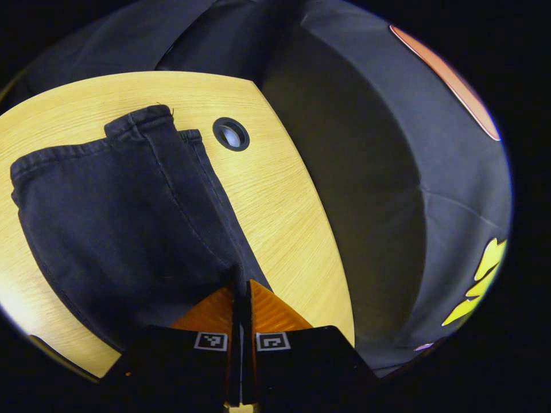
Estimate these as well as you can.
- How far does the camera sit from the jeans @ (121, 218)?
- 100 mm
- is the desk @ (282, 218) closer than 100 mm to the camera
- nope
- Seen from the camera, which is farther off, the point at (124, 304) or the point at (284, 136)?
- the point at (284, 136)
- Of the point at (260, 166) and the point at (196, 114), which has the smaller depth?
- the point at (196, 114)
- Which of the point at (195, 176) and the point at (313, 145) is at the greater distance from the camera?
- the point at (313, 145)
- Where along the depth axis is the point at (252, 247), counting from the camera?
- 193 mm
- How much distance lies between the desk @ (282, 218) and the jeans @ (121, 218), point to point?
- 189 mm
